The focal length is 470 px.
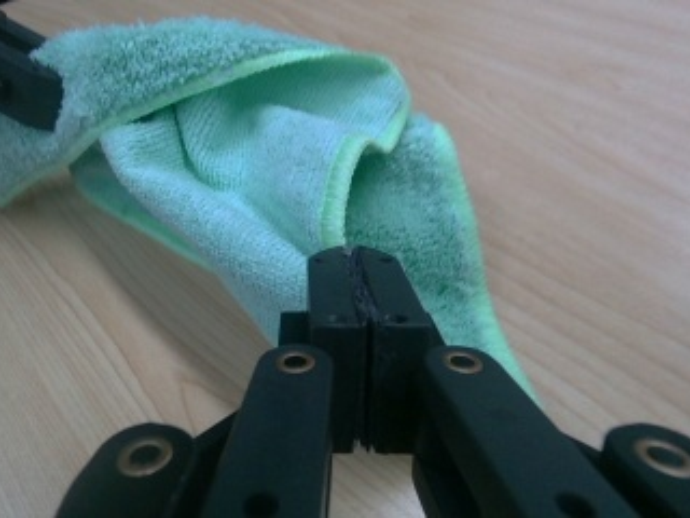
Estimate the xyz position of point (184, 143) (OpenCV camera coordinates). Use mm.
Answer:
(-62, -45, 177)

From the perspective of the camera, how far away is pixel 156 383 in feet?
0.56

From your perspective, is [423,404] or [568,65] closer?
[423,404]

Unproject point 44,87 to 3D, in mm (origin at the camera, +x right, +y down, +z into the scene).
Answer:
(-117, -67, 173)

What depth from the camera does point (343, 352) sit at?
78 mm

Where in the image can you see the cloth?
(253,162)

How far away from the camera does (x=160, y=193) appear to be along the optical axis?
0.16m

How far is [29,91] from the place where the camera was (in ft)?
0.57

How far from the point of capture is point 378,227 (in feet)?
0.56

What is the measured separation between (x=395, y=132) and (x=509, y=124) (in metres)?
0.12

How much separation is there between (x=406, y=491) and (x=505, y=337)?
0.07 m

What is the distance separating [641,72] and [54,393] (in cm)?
35.4

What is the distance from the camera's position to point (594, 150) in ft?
0.82

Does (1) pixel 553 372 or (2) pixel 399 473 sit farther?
(1) pixel 553 372

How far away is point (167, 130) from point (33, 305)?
3.92 inches

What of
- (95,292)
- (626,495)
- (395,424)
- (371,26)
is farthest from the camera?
(371,26)

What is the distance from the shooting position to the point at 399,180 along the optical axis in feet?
0.57

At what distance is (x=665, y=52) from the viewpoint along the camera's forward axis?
0.31 meters
